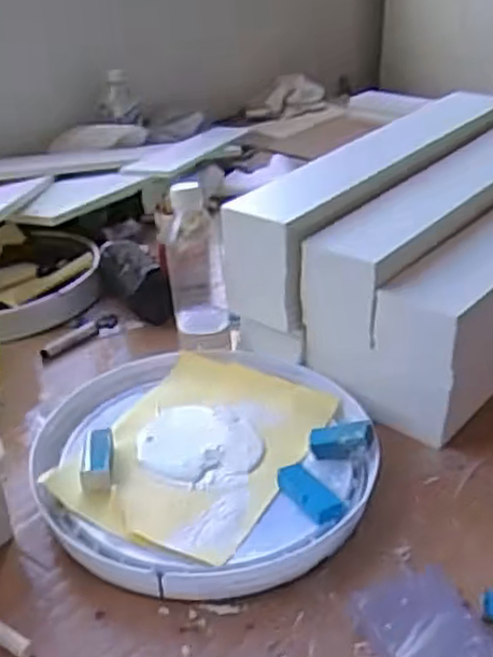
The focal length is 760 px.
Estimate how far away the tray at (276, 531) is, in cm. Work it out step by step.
Edges: (28, 476), (379, 476)
Actual size: about 32.1 cm
Apparent size = 379 - 28 = 351 px
Depth = focal length * actual size / apparent size = 760 * 32.1 / 351 = 69.5 cm
